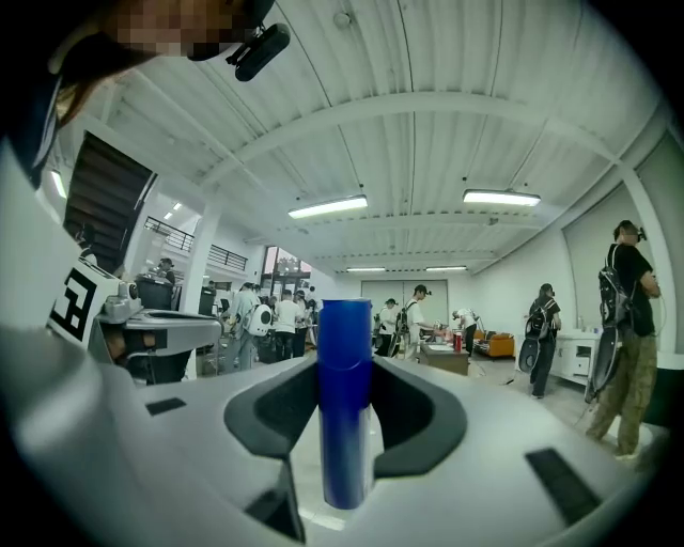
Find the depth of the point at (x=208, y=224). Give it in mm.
approx. 2023 mm
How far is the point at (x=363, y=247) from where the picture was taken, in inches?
approx. 172.0 in
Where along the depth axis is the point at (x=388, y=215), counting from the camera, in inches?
approx. 111.6 in
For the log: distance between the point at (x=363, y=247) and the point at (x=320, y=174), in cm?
approx. 260.2 cm
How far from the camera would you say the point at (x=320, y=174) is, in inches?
approx. 78.3 in
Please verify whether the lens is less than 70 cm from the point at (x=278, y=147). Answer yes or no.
no
